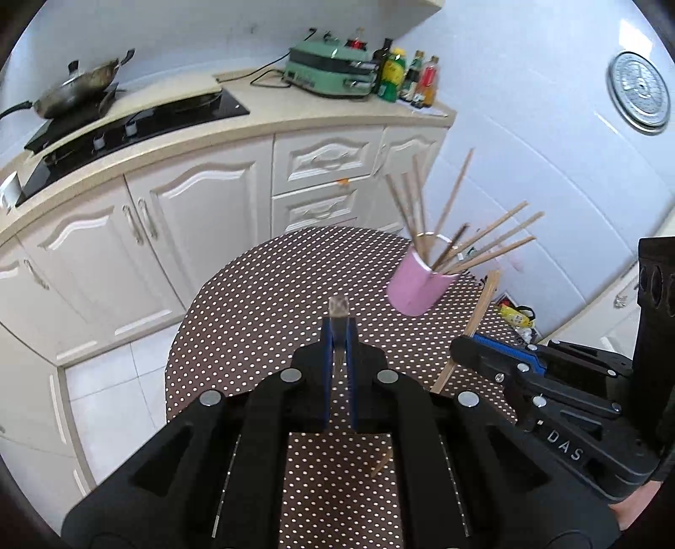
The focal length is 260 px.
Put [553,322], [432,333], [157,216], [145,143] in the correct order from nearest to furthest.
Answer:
1. [432,333]
2. [145,143]
3. [157,216]
4. [553,322]

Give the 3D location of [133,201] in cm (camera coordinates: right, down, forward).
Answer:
(-50.5, -14.6, 47.9)

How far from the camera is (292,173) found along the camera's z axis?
2.424ft

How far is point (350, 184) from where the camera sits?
0.932 metres

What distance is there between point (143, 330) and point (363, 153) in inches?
43.32

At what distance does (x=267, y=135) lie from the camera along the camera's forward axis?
593 millimetres

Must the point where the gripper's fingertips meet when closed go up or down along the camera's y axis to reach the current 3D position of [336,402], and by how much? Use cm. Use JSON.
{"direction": "down", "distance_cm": 13.7}

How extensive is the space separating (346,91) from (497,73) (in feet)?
2.041

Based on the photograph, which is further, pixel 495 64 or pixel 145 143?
pixel 495 64

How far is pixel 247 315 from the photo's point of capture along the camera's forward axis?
33.8 cm

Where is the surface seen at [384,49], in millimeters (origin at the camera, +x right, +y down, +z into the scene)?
(178, -838, 770)

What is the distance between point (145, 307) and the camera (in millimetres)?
745

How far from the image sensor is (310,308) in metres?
0.364

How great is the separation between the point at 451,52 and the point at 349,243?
40.80 inches

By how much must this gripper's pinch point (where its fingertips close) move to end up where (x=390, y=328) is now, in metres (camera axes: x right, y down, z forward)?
(0.075, 0.063, 0.236)

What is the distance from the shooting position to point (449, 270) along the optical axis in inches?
12.65

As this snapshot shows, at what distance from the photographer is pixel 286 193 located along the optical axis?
0.787m

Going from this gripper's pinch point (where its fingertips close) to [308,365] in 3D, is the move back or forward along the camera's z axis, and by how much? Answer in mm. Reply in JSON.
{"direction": "back", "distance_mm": 46}

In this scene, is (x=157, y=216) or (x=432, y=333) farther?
(x=157, y=216)

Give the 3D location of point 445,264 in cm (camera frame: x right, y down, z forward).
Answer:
(15.0, 0.4, 34.8)

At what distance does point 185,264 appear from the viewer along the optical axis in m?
0.735

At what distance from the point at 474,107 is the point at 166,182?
112.5cm

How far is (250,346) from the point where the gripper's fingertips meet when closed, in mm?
228

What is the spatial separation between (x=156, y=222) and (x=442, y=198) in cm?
117.5

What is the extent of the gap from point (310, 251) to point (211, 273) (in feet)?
1.903

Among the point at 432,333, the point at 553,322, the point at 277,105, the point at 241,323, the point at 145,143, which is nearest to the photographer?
the point at 241,323
